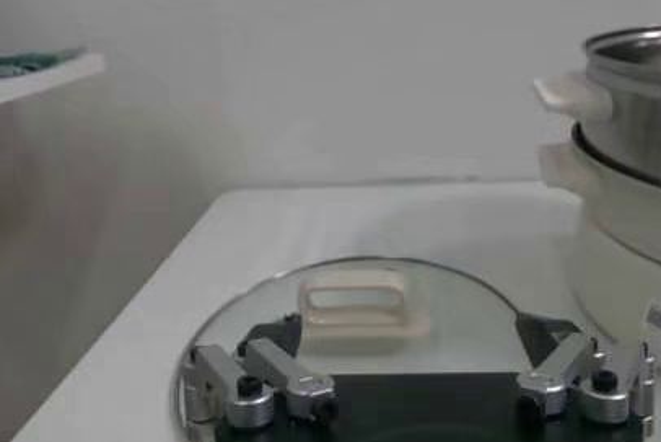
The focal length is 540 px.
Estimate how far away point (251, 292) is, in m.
0.523
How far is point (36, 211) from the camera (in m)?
0.829
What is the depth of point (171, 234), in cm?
82.9
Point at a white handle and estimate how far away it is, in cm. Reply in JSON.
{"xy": [575, 97], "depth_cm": 37.8}
